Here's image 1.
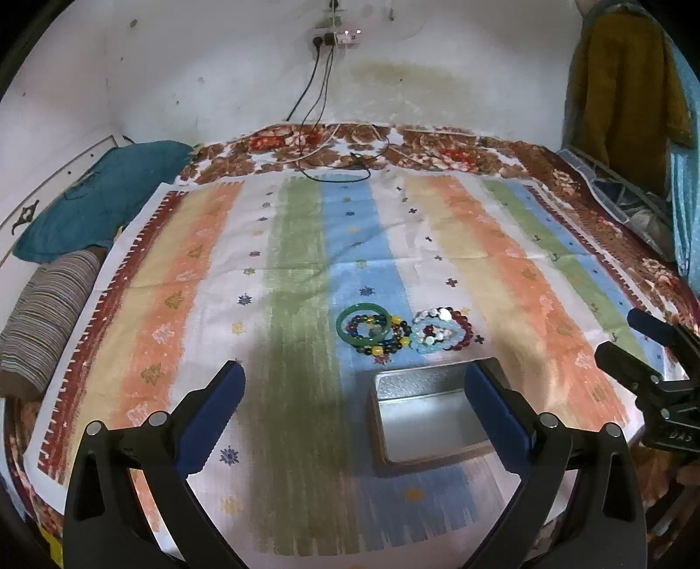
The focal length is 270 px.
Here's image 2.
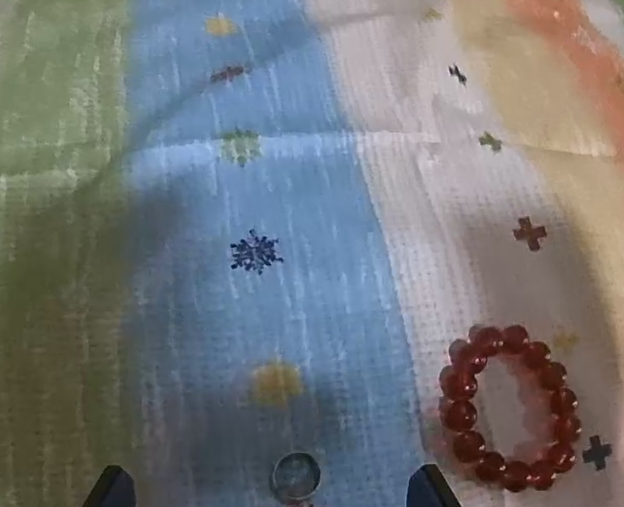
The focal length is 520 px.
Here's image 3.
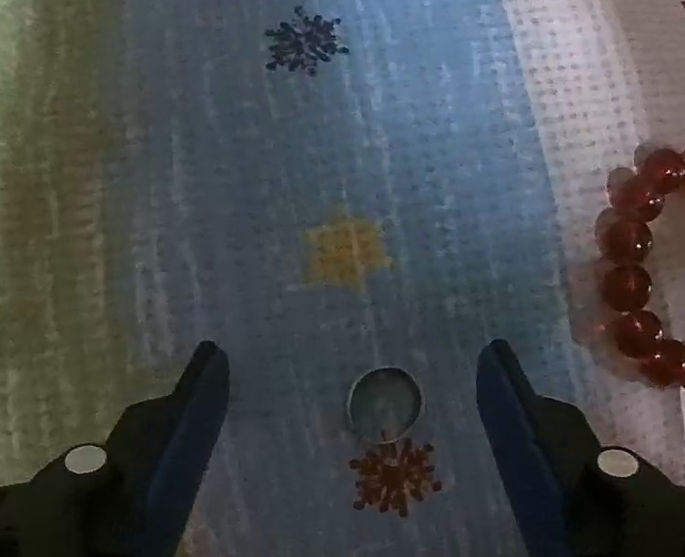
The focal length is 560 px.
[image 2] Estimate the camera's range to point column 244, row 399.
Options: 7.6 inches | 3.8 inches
7.6 inches
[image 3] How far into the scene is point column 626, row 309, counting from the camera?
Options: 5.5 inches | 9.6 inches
5.5 inches
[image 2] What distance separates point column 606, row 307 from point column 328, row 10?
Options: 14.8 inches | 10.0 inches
10.0 inches
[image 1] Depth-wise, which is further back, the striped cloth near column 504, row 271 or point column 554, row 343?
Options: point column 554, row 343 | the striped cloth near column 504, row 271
the striped cloth near column 504, row 271
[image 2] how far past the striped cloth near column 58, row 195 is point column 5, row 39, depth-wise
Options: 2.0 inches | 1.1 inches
2.0 inches
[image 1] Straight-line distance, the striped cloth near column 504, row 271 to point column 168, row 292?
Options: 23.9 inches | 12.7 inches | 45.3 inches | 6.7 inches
23.9 inches
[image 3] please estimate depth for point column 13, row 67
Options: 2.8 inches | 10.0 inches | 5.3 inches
5.3 inches
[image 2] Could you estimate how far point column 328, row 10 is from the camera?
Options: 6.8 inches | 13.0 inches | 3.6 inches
13.0 inches
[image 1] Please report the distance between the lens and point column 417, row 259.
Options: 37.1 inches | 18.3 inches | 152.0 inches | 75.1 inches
18.3 inches
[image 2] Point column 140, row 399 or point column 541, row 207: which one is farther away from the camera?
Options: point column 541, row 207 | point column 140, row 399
point column 541, row 207
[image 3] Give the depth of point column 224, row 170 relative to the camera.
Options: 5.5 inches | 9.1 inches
5.5 inches
